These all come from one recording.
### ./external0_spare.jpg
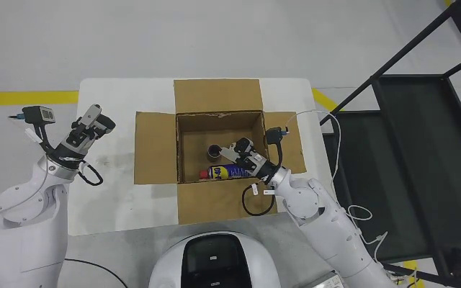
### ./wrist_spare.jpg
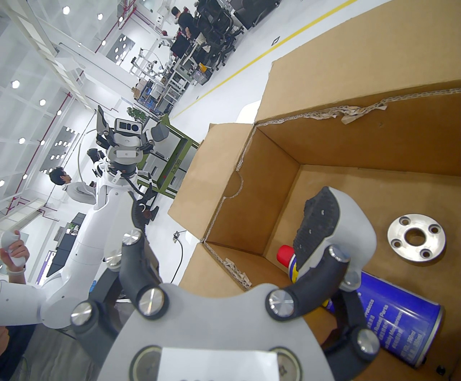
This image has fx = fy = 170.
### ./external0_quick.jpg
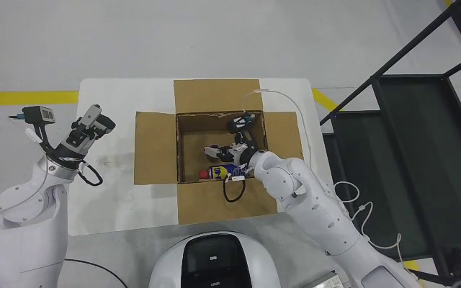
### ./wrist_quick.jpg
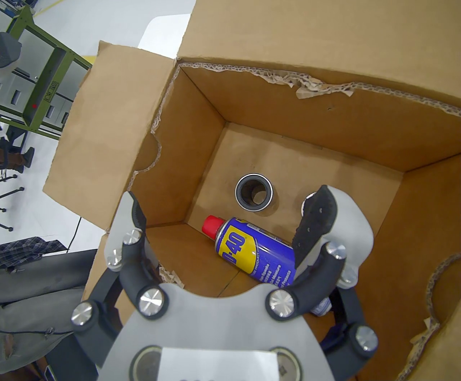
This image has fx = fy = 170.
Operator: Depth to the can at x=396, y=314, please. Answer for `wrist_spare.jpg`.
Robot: 14.3 cm
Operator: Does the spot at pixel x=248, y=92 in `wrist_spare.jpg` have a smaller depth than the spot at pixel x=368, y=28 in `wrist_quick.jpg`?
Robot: no
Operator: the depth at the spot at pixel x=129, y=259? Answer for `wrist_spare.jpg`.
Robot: 7.5 cm
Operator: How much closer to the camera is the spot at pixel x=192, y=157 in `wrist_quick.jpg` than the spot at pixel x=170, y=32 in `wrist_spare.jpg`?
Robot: 451.1 cm
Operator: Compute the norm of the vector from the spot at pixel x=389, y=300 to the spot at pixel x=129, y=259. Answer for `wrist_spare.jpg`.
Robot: 23.8 cm
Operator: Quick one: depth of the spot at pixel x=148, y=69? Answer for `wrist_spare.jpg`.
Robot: 517.3 cm
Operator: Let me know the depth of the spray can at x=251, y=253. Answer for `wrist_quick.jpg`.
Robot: 22.5 cm
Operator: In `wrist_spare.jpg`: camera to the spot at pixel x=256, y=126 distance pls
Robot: 30.4 cm
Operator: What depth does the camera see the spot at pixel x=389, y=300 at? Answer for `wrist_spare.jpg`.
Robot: 15.3 cm
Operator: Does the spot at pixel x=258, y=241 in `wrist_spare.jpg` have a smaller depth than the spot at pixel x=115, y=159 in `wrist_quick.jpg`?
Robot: no
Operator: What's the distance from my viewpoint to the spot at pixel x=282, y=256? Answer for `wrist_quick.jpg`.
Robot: 21.5 cm
